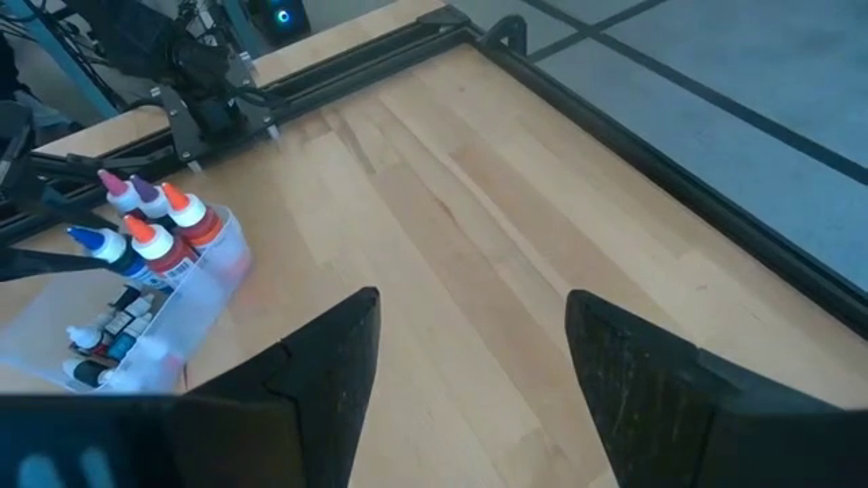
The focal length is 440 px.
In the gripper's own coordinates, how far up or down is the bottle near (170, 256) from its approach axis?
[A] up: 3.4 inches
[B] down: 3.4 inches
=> B
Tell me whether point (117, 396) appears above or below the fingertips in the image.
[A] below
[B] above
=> A
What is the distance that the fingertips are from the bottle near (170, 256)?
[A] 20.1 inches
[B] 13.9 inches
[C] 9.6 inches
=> B
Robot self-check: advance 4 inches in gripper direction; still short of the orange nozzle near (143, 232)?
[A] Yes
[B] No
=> A
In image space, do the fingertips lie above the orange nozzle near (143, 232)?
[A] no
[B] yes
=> A
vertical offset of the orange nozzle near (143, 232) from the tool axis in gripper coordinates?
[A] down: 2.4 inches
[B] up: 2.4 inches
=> A
